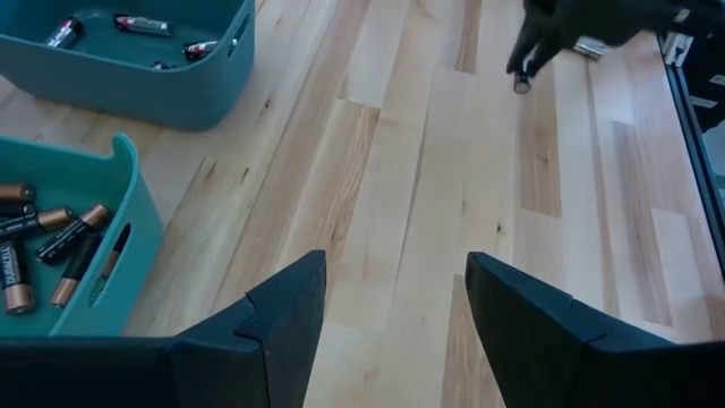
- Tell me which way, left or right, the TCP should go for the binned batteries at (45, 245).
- Left, no doubt.
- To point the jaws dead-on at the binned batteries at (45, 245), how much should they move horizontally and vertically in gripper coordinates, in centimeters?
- Shift 22.2 centimeters to the left and 5.0 centimeters down.
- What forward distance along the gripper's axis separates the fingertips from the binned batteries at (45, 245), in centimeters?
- The binned batteries at (45, 245) is 12.0 centimeters ahead.
